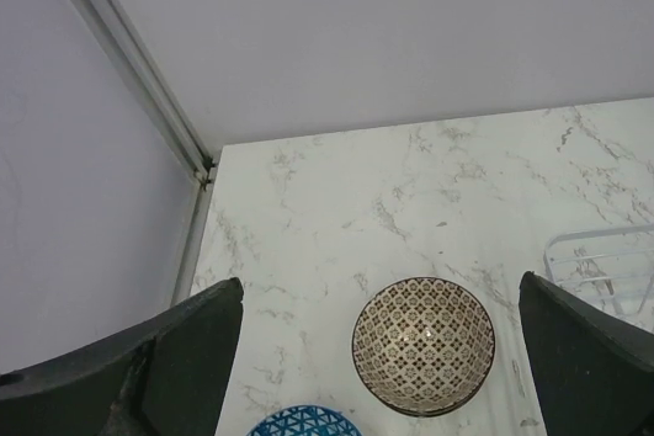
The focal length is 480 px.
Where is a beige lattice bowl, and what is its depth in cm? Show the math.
Position in the image: (423, 346)
Opposite edges: (375, 394), (472, 297)
Size in pixels = sqrt((472 - 375)^2 + (394 - 297)^2) = 137 px
Actual size ≈ 11.4 cm
Distance = focal length * actual size / size in pixels = 480 * 11.4 / 137 = 39.9 cm
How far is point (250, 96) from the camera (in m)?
0.615
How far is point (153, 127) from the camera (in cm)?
60.3
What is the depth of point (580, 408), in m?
0.103
